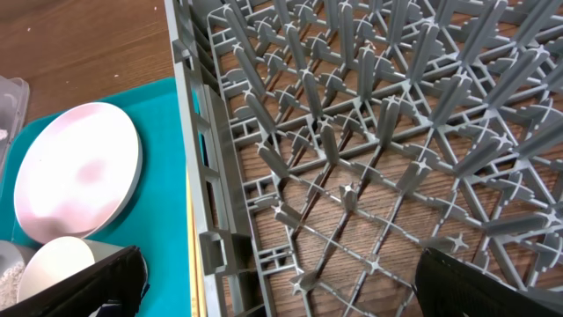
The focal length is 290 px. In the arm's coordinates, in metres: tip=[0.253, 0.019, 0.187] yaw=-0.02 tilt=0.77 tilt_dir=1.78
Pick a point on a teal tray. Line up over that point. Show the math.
Teal tray: at (149, 225)
Going straight down, the gripper lands at: (324, 255)
Offset right in the picture ≈ -0.201 m
Offset up in the picture ≈ 0.032 m
Picture right, in the arm's axes = (cos(yaw), sin(yaw)) = (cos(-0.02), sin(-0.02)) = (1.000, -0.020)
Picture up, in the arm's axes = (-sin(yaw), cos(yaw)) = (0.020, 1.000)
Move = offset right · picture right + offset up · picture up = -0.201 · (1.000, -0.020) + 0.032 · (0.020, 1.000) = (-0.200, 0.036) m
Goal = tip + move = (0.253, 0.019) + (-0.200, 0.036) = (0.053, 0.055) m
Distance to move = √((-0.200)² + 0.036²) = 0.203 m
Already lined up (within 0.02 m)? 0.203 ≥ 0.02, so no
